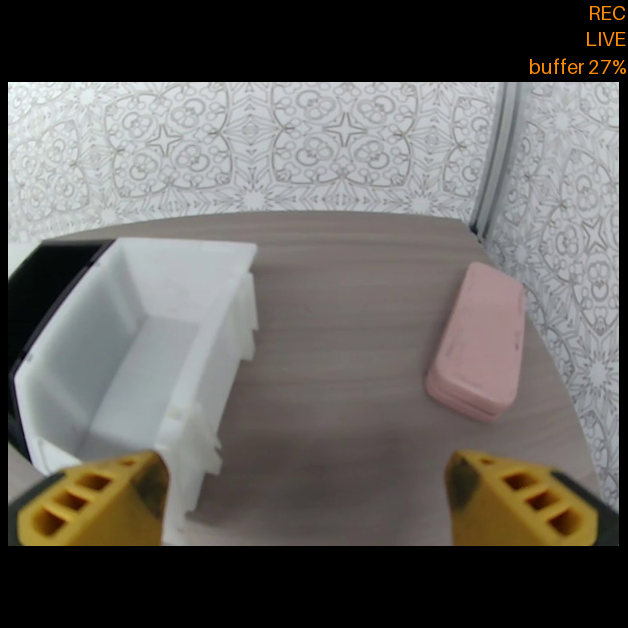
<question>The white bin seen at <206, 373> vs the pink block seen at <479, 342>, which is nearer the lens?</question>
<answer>The white bin.</answer>
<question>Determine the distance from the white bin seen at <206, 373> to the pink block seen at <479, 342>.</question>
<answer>19.1cm.</answer>
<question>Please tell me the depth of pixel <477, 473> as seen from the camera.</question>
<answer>7.2cm.</answer>
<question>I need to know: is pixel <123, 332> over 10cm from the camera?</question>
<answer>Yep.</answer>
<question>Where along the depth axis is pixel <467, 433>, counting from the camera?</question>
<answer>19.1cm.</answer>
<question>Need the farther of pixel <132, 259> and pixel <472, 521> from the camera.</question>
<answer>Pixel <132, 259>.</answer>
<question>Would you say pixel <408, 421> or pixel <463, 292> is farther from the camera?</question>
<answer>Pixel <463, 292>.</answer>
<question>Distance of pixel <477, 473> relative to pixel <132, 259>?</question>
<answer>24.8cm.</answer>
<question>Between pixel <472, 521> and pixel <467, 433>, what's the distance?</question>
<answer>13.9cm.</answer>
